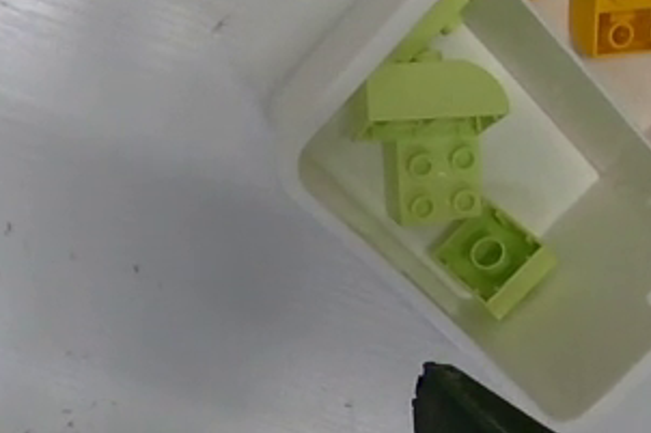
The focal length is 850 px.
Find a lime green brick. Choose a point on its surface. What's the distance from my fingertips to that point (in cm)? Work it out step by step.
Where the fingertips would meet: at (176, 380), depth ≈ 14.9 cm
Lime green brick: at (492, 255), depth ≈ 32.3 cm
Forward = object depth - fingertip depth = 32.3 - 14.9 = 17.4 cm
Right of the fingertips ≈ 11.3 cm
Down from the fingertips ≈ -2.8 cm
Straight-line distance = sqrt(forward^2 + right^2 + down^2) = sqrt(17.4^2 + 11.3^2 + (-2.8)^2) = 20.9 cm
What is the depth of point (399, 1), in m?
0.23
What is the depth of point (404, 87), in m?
0.28
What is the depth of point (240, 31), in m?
0.31
